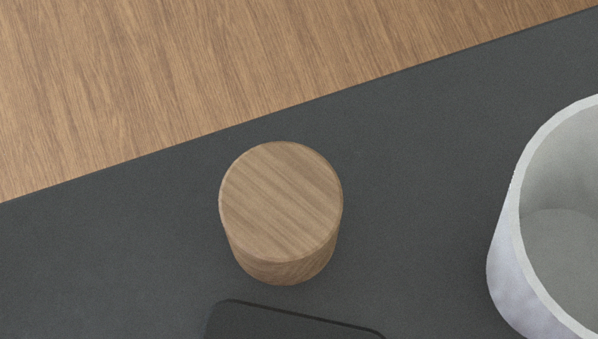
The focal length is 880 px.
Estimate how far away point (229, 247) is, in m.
0.341
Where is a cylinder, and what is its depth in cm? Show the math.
Pixel: (281, 212)
Opposite edges: (220, 213), (341, 213)
Apparent size = 341 - 220 = 121 px
True size ~ 4.1 cm
Depth = focal length * true size / apparent size = 880 * 4.1 / 121 = 29.8 cm
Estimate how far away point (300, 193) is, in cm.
29.5
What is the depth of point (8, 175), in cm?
124.6
